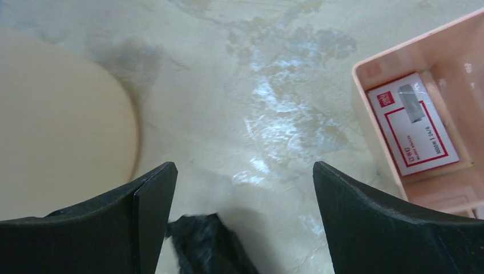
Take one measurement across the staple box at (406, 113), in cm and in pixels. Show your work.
True span: about 7.4 cm
Endpoints: (392, 82), (431, 168)
Apparent span = sqrt((431 - 392)^2 + (168 - 82)^2) = 94 px
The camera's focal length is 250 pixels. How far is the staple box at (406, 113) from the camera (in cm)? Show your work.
Distance from the camera = focal length * true span / apparent span = 250 * 7.4 / 94 = 19.7 cm
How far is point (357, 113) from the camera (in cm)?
20.8
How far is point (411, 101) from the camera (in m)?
0.194
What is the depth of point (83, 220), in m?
0.066
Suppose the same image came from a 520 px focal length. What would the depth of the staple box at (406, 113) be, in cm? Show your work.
Distance from the camera = focal length * true span / apparent span = 520 * 7.4 / 94 = 40.9 cm
